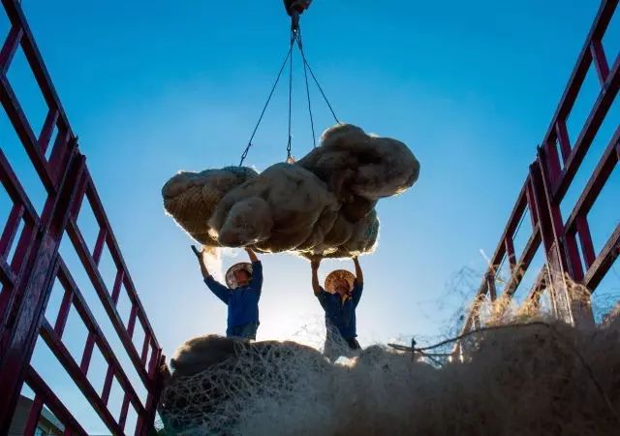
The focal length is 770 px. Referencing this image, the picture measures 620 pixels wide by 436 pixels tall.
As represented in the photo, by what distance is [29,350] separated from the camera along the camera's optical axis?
342 centimetres

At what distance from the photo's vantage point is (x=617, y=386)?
1.85 m

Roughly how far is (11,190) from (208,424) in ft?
4.42

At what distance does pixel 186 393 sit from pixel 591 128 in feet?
7.97

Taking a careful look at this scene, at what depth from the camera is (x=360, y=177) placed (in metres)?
3.78

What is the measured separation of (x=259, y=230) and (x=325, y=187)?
44cm

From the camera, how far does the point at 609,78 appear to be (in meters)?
3.61

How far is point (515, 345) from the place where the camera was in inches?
77.2

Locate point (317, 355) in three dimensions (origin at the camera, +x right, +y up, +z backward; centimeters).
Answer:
(2, -44, -248)

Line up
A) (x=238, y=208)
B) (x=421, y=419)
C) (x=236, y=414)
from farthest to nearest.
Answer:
1. (x=238, y=208)
2. (x=236, y=414)
3. (x=421, y=419)

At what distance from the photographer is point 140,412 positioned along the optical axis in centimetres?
485

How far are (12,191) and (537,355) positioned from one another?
7.83ft

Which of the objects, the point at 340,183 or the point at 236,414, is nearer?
the point at 236,414

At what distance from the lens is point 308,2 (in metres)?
5.79

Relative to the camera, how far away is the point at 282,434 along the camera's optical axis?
2.09 metres

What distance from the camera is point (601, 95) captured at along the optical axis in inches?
146

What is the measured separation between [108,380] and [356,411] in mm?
2700

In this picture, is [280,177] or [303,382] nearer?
[303,382]

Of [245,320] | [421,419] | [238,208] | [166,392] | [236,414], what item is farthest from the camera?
[245,320]

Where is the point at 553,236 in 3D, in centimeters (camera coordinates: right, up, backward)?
(136, -11, -431)

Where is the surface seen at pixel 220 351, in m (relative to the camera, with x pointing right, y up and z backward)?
(-0.47, -0.69, -4.03)

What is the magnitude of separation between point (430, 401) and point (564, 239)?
2.38 m

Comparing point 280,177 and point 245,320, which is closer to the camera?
point 280,177
